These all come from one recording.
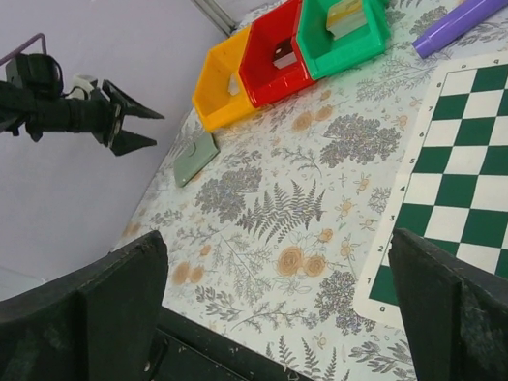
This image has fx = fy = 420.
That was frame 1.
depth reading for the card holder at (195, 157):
0.82m
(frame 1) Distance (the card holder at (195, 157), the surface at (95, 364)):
0.74m
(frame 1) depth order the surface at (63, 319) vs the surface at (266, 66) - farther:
the surface at (266, 66)
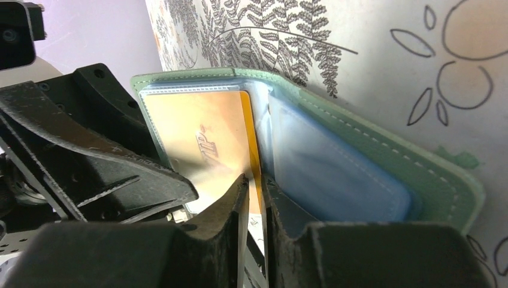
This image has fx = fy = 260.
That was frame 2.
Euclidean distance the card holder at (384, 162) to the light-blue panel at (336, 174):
0.02m
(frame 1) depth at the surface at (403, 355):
0.37m
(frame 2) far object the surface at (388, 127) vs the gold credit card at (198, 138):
the gold credit card at (198, 138)
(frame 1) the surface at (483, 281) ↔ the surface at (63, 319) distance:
0.09m
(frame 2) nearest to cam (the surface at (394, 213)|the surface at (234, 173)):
the surface at (394, 213)
